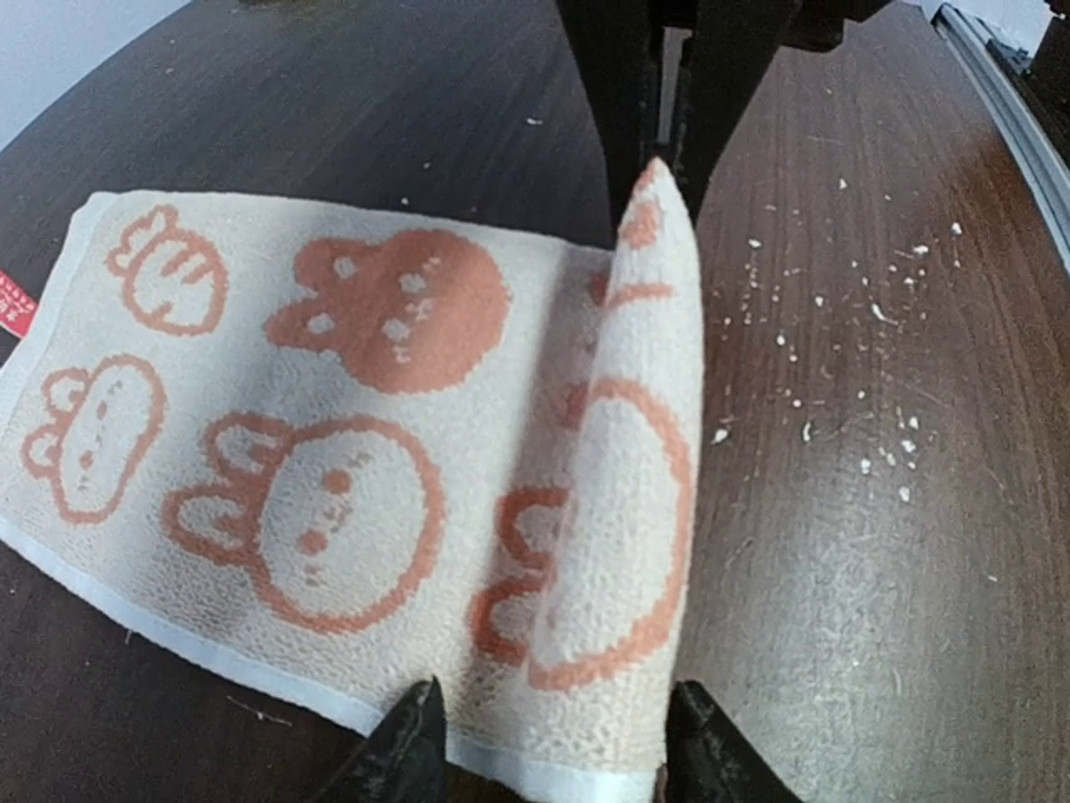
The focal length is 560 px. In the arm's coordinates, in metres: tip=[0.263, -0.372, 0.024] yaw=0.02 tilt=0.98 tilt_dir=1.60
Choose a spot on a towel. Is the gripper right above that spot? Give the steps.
Towel: pixel (351, 455)
Going straight down, the gripper lands at: (555, 710)
Offset right in the image ≈ -0.046 m
Offset up in the image ≈ 0.053 m
Image right, in the arm's axes = (cos(yaw), sin(yaw)) = (cos(0.02), sin(0.02)) = (1.000, 0.020)
Image up, in the arm's axes = (-sin(yaw), cos(yaw)) = (-0.020, 1.000)
Move = offset right · image right + offset up · image up = -0.046 · (1.000, 0.020) + 0.053 · (-0.020, 1.000) = (-0.047, 0.052) m
Goal = tip + move = (0.263, -0.372) + (-0.047, 0.052) = (0.216, -0.320) m
Length of the move = √((-0.047)² + 0.052²) = 0.070 m
Lined up (within 0.02 m)? 0.070 ≥ 0.02, so no
